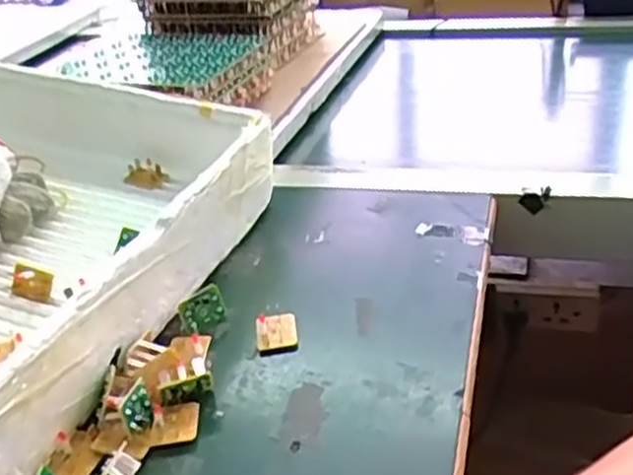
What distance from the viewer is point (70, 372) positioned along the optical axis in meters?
0.40

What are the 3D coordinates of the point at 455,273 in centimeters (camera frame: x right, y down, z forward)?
(9.5, 2.5, 50.4)

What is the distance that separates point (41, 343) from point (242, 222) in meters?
0.21

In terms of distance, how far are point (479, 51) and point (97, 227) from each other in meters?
0.64

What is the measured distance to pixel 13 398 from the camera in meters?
0.35

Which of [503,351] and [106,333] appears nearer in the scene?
[106,333]

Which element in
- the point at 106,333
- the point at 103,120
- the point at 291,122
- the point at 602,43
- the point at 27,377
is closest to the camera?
the point at 27,377

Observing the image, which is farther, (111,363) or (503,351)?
(503,351)

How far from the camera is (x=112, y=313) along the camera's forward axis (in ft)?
1.37

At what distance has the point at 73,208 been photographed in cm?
56.7

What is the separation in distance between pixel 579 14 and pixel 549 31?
6.5 centimetres

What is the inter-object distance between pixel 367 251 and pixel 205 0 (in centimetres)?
40.1

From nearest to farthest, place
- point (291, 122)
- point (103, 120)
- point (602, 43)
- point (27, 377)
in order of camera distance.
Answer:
1. point (27, 377)
2. point (103, 120)
3. point (291, 122)
4. point (602, 43)

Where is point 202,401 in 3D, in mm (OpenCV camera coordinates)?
(-65, 93, 425)

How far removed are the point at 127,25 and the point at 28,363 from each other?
0.79m

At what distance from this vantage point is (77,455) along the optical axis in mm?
393

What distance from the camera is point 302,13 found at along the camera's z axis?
87.1cm

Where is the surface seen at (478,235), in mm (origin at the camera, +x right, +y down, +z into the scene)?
(118, -2, 532)

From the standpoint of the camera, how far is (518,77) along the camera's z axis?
3.391ft

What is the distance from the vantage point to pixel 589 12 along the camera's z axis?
969 millimetres

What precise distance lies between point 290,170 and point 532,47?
0.47 meters

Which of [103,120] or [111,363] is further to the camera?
[103,120]

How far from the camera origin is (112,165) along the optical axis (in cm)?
62.5
